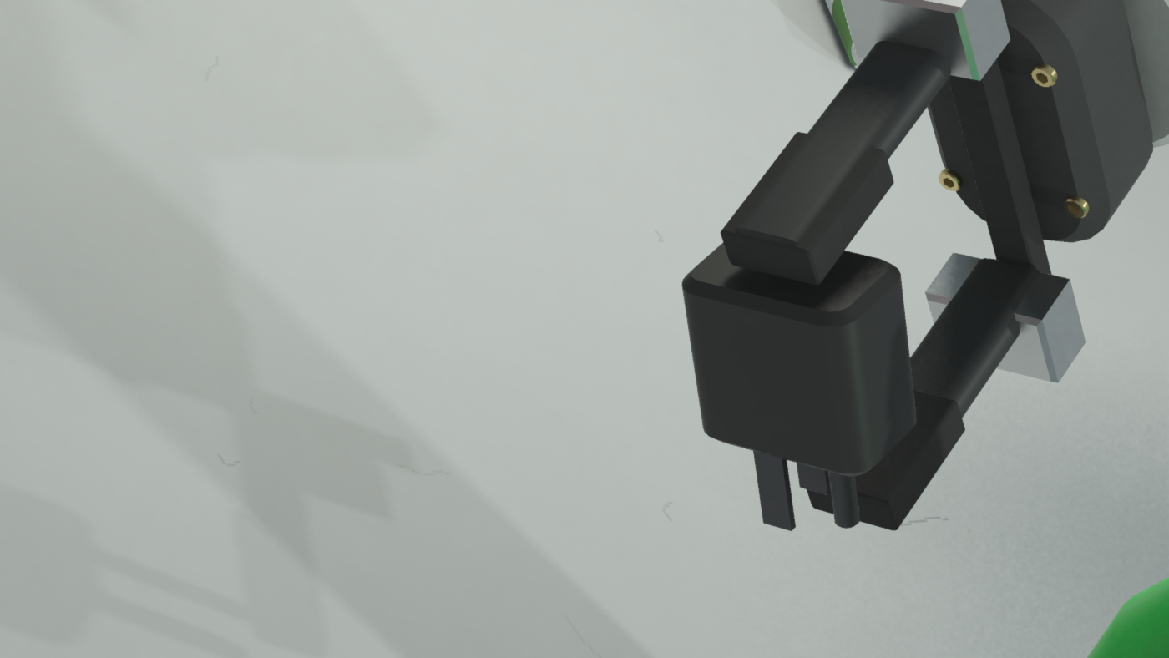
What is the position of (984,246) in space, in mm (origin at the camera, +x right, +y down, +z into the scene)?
(107, -22, 938)

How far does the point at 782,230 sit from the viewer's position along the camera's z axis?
0.618 m

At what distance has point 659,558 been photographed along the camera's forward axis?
2.492 ft

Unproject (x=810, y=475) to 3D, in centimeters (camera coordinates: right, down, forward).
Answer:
(4.2, 2.8, 66.0)

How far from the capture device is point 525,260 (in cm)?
83.3

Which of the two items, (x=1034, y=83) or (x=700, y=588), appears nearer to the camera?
(x=1034, y=83)

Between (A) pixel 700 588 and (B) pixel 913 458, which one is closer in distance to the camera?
(B) pixel 913 458

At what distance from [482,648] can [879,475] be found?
9.7cm

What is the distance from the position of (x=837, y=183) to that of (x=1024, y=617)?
0.209 m

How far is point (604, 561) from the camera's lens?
0.750 metres

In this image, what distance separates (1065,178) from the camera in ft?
2.230

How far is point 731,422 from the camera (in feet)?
2.098

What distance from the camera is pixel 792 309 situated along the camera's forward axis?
617 millimetres

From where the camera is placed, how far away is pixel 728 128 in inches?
36.59

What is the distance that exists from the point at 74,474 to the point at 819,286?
165 millimetres

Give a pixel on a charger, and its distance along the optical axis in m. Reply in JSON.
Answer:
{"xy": [802, 373], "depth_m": 0.622}
